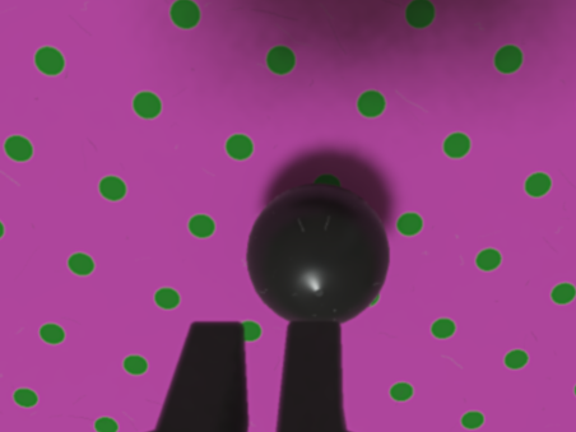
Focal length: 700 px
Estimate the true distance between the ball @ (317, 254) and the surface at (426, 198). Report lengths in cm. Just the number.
5.4
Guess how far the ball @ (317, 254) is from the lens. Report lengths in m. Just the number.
0.189
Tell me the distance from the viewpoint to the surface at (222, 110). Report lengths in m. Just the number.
0.215
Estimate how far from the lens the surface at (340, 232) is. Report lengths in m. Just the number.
0.191
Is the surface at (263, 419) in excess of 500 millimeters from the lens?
No.
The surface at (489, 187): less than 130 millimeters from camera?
No.
